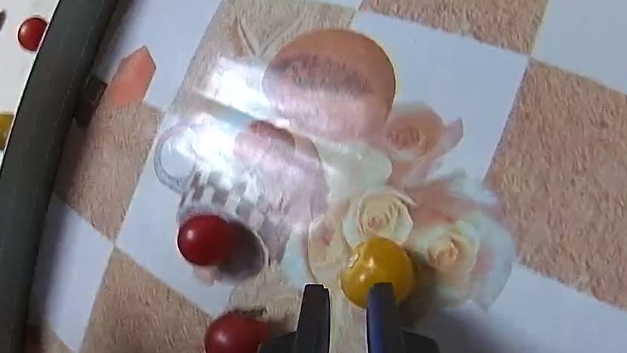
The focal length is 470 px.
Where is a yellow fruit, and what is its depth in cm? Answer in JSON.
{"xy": [377, 269], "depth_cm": 13.3}
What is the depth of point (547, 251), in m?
0.130
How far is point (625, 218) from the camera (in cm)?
12.3
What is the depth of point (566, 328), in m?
0.123
